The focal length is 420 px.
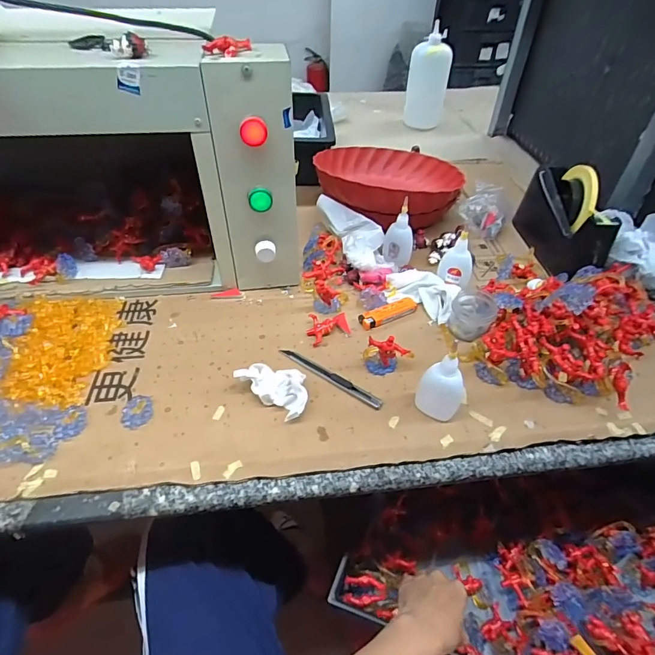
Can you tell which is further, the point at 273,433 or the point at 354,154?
the point at 354,154

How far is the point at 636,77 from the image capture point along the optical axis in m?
0.672

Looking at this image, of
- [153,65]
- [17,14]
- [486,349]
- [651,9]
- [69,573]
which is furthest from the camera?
[17,14]

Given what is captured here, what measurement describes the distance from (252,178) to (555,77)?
787 millimetres

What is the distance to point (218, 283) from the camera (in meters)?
0.580

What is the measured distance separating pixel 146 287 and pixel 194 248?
0.088 metres

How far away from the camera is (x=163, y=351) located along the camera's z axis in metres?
0.507

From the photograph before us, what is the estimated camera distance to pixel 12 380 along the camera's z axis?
1.463 ft

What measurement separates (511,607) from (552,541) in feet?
0.325

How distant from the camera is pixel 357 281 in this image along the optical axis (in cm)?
60.1

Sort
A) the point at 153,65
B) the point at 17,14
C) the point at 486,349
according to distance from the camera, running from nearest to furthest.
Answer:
the point at 153,65, the point at 486,349, the point at 17,14

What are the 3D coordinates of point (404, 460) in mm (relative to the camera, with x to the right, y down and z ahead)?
(77, 133, 414)

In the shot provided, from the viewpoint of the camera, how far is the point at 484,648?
503 millimetres

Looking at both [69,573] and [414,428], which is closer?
[414,428]

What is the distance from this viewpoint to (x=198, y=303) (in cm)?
57.1

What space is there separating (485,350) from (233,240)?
33.6 centimetres

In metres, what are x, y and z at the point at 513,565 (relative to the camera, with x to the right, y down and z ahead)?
(0.243, 0.311, 0.544)

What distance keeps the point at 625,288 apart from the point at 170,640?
0.685 meters

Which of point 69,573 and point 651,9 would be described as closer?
point 651,9

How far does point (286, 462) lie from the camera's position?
410 millimetres

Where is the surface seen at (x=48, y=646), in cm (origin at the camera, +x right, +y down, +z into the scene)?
(-58.1, 66.3, 86.4)

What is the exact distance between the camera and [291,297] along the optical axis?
0.582 meters

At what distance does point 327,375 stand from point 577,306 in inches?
11.62
